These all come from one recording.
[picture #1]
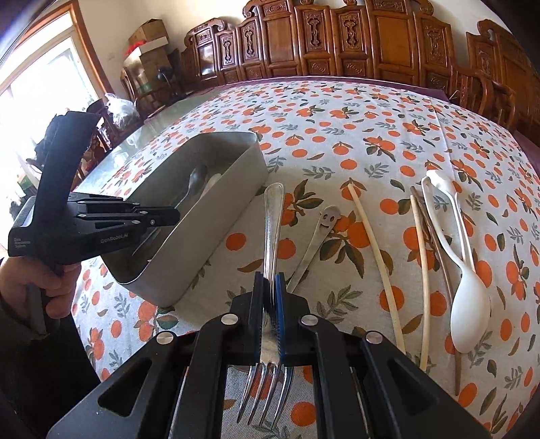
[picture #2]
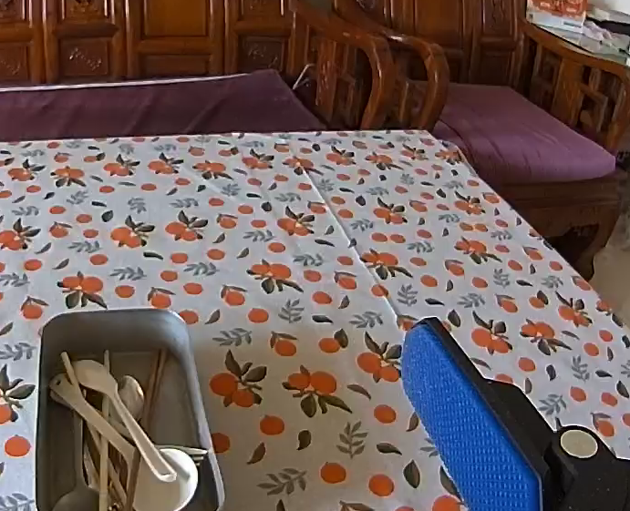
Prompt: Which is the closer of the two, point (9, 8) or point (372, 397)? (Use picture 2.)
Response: point (372, 397)

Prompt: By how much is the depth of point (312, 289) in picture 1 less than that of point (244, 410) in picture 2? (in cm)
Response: 31.4

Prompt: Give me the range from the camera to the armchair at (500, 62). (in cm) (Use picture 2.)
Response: 173.5

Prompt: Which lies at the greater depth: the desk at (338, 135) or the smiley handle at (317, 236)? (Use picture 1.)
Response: desk

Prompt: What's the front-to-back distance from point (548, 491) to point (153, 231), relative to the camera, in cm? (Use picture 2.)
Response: 57.7

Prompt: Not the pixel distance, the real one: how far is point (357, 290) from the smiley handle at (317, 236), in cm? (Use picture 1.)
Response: 6.0

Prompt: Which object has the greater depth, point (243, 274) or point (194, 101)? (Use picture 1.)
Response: point (194, 101)

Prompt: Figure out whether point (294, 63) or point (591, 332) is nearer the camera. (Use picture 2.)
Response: point (591, 332)

